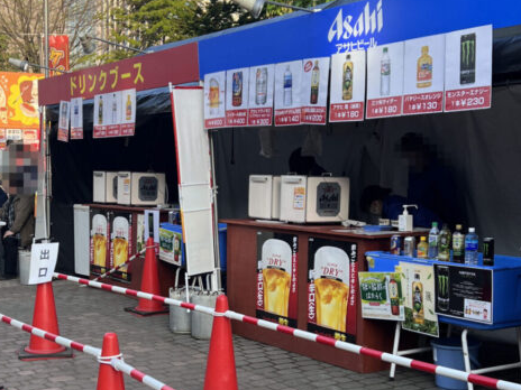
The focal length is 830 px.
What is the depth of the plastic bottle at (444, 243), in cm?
709.8
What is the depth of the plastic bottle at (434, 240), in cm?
713.7
